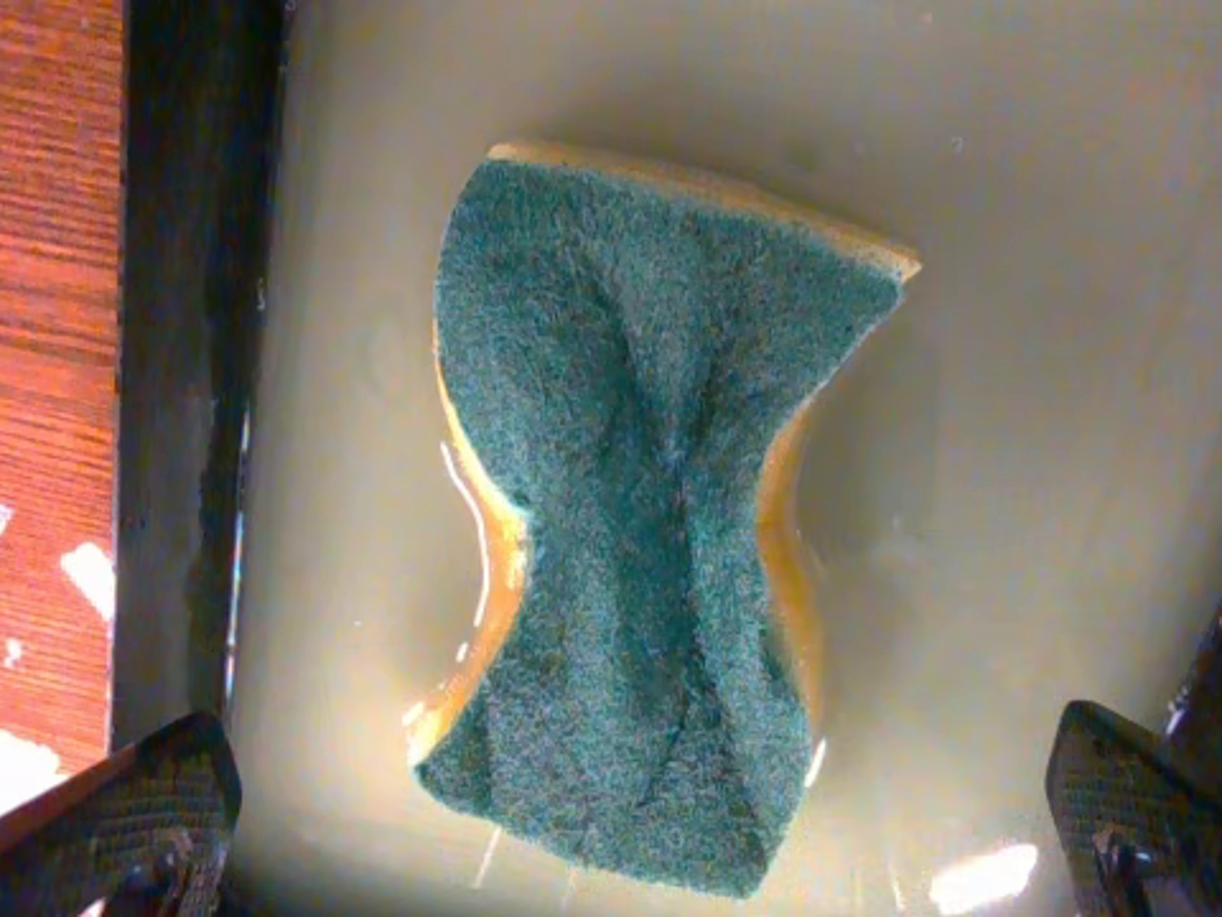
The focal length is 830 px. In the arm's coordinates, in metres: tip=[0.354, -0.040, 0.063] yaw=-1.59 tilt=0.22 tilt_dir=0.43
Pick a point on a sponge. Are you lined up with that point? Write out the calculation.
Sponge: pixel (635, 513)
Where the gripper would land: (673, 610)
Gap right in the image ≈ -0.006 m
Gap up in the image ≈ 0.016 m
Image right, in the arm's axes = (cos(yaw), sin(yaw)) = (cos(-1.59), sin(-1.59)) = (-0.019, -1.000)
Image up, in the arm's axes = (-sin(yaw), cos(yaw)) = (1.000, -0.019)
Move = gap right * image right + gap up * image up = -0.006 * (-0.019, -1.000) + 0.016 * (1.000, -0.019) = (0.016, 0.006) m
Target = tip + move = (0.354, -0.040) + (0.016, 0.006) = (0.370, -0.034) m
Length of the move = sqrt(0.016^2 + 0.006^2) = 0.017 m
Lined up (within 0.02 m)? 0.017 < 0.02, so yes
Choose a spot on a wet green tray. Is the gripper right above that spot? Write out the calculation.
Wet green tray: pixel (1057, 383)
Where the gripper would land: (673, 610)
Gap right in the image ≈ 0.066 m
Gap up in the image ≈ 0.033 m
Image right, in the arm's axes = (cos(yaw), sin(yaw)) = (cos(-1.59), sin(-1.59)) = (-0.019, -1.000)
Image up, in the arm's axes = (-sin(yaw), cos(yaw)) = (1.000, -0.019)
Move = gap right * image right + gap up * image up = 0.066 * (-0.019, -1.000) + 0.033 * (1.000, -0.019) = (0.032, -0.067) m
Target = tip + move = (0.354, -0.040) + (0.032, -0.067) = (0.386, -0.107) m
Length of the move = sqrt(0.032^2 + (-0.067)^2) = 0.074 m
Lined up (within 0.02 m)? 0.074 >= 0.02, so no
